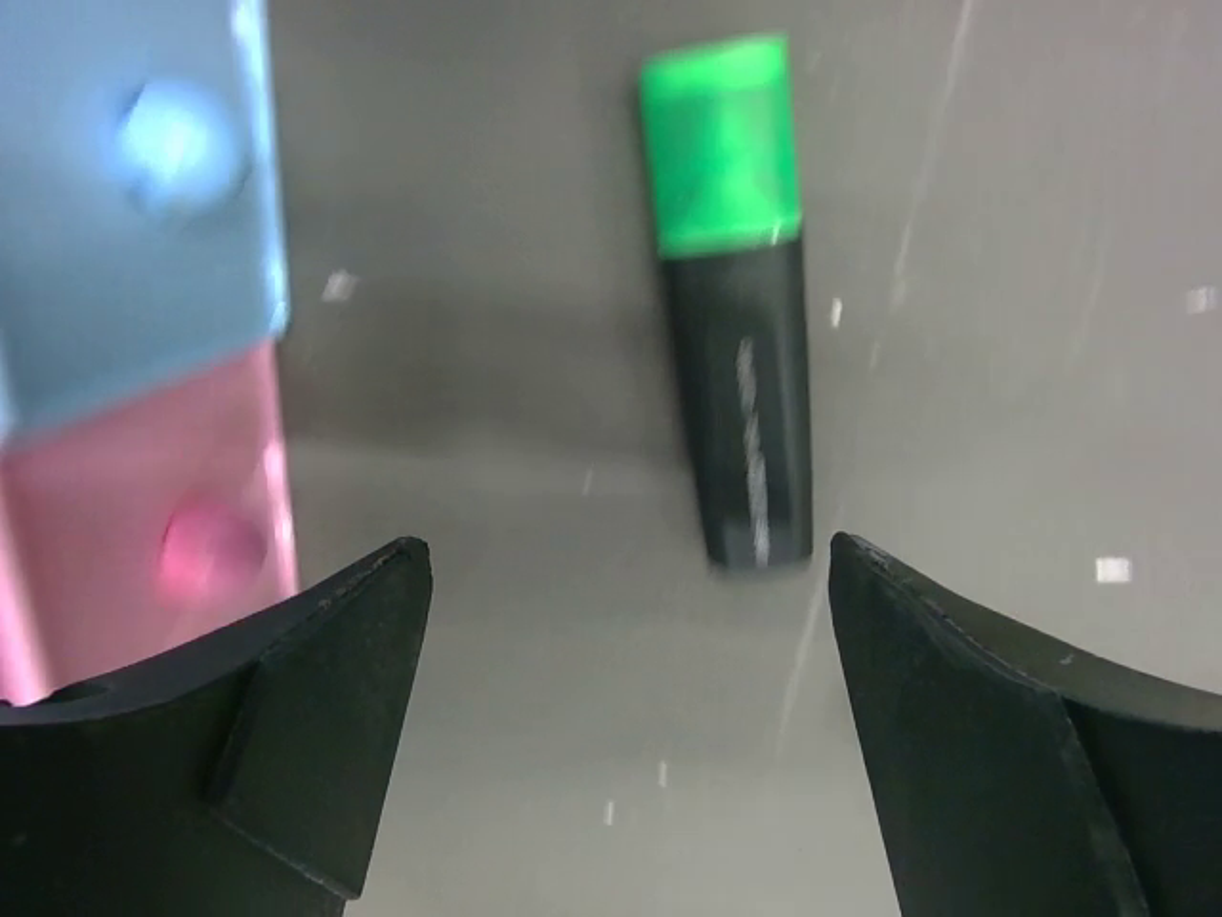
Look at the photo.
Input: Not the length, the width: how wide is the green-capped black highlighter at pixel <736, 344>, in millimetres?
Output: 28 millimetres
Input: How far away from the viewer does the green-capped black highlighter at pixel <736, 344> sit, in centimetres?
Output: 14.5 centimetres
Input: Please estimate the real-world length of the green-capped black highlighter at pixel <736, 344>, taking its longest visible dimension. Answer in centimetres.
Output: 10.2 centimetres
